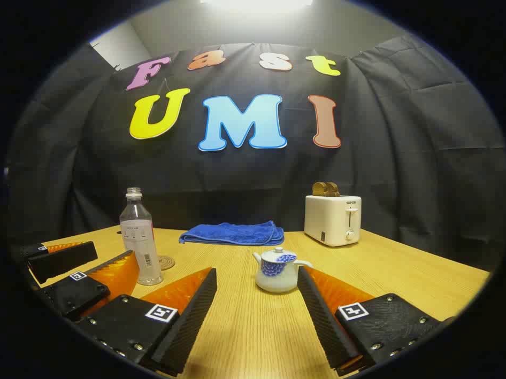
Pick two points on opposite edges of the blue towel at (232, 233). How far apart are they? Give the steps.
Physical span ≈ 34.9 cm
Opposite edges: (183, 233), (283, 233)
Apparent span = 283 - 183 = 100 px
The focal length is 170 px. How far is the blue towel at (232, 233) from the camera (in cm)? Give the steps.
Depth = focal length * physical span / apparent span = 170 * 34.9 / 100 = 59.3 cm
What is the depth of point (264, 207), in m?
0.671
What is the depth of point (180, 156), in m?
0.626
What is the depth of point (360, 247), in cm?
42.1
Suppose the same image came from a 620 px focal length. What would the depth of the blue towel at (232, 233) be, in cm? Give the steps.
Depth = focal length * physical span / apparent span = 620 * 34.9 / 100 = 216.4 cm
